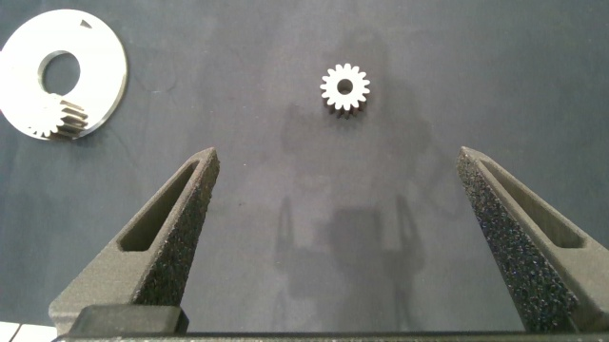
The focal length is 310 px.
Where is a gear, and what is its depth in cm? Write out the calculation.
Position in the image: (345, 90)
Edges: (337, 110), (352, 66)
Span in pixels = sqrt((352 - 337)^2 + (110 - 66)^2) = 46 px
Physical span ≈ 4.1 cm
Depth = focal length * physical span / span in pixels = 310 * 4.1 / 46 = 27.6 cm
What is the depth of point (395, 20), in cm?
29.3
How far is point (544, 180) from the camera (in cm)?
26.6
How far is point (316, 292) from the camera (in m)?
0.274
